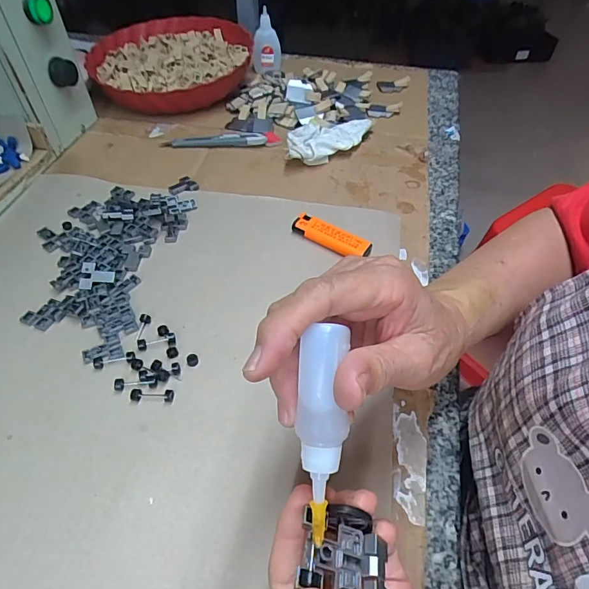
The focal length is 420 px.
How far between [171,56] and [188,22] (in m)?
0.101

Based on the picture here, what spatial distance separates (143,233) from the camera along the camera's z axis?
42.2 cm

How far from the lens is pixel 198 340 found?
35.0cm

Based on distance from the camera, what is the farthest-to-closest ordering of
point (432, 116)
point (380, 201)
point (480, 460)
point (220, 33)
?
point (220, 33), point (432, 116), point (380, 201), point (480, 460)

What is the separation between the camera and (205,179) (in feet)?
1.594

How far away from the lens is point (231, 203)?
18.06 inches

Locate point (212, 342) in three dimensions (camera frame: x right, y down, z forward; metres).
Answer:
(-0.069, 0.040, 0.351)

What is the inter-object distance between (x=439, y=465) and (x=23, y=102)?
0.549m

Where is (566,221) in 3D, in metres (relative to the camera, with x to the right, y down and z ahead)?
(0.209, -0.056, 0.323)

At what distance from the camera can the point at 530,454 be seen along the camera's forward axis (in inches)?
8.47

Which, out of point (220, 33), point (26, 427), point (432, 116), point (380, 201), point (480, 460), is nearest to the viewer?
point (480, 460)

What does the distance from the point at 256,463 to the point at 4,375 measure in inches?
8.55

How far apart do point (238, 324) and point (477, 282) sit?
0.632 feet

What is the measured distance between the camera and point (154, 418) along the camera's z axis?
305mm

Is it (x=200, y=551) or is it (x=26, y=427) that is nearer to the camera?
(x=200, y=551)

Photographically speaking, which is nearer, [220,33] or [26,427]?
[26,427]

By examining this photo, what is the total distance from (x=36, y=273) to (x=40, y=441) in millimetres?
168

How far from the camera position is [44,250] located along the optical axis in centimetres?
41.7

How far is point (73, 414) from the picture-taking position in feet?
1.012

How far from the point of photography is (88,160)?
1.675 feet

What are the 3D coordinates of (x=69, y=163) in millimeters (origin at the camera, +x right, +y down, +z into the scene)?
(-270, -157, 502)

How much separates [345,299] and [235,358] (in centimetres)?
18.4

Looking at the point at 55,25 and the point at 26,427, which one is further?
the point at 55,25
